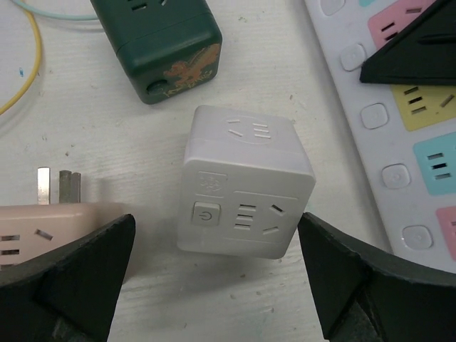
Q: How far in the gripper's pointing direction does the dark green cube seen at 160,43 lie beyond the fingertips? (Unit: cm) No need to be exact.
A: 6 cm
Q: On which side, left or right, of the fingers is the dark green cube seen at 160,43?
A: left
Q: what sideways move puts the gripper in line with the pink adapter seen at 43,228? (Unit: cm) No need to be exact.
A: left 8 cm
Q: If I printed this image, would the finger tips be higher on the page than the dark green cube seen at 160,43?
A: nope
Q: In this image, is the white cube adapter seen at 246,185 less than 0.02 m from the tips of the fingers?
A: nope
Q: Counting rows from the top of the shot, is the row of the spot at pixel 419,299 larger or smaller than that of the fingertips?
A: larger
